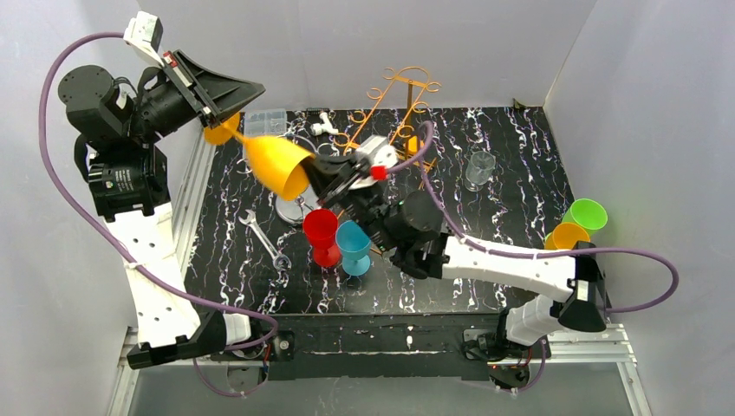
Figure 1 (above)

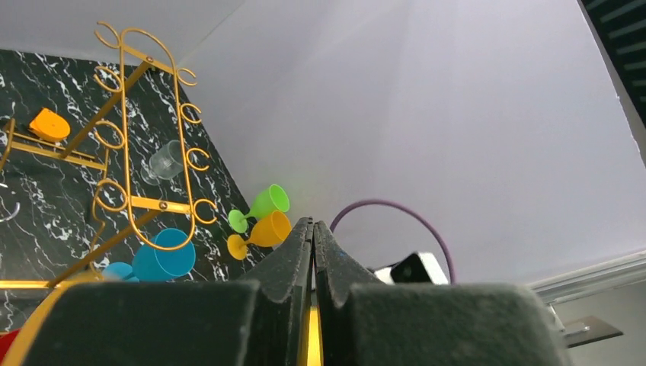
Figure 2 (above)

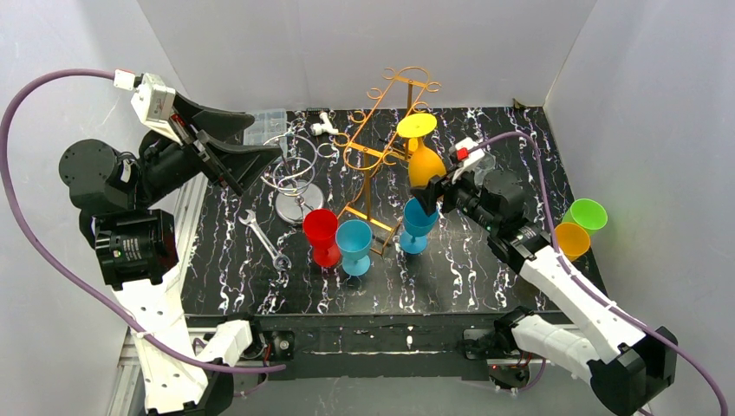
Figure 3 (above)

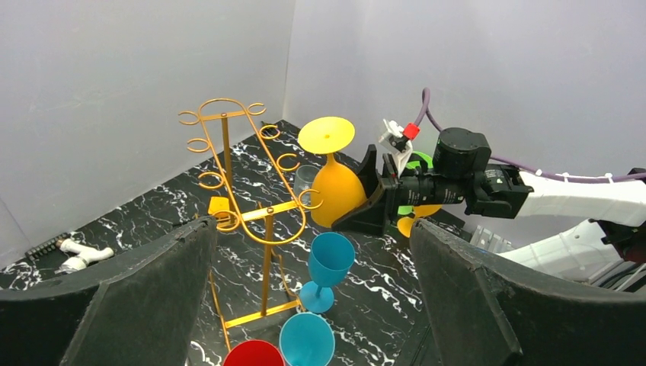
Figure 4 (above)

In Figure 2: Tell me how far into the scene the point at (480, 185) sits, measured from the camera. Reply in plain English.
About 79.8 centimeters from the camera.

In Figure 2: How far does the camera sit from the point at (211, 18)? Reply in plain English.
Estimated at 91.0 centimeters.

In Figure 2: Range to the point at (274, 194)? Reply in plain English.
Close to 93.9 centimeters.

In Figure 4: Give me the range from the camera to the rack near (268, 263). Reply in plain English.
It's 50.0 centimeters away.

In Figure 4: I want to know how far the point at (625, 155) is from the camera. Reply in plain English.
65.5 centimeters or so.

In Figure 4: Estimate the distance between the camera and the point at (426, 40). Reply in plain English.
Looks like 76.9 centimeters.

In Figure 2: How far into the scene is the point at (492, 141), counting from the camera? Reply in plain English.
The depth is 76.5 centimeters.

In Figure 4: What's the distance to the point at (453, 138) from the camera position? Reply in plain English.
Approximately 45.9 centimeters.

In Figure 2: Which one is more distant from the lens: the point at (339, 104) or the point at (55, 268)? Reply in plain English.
That's the point at (339, 104).

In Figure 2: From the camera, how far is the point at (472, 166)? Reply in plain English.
Roughly 79.4 centimeters from the viewpoint.

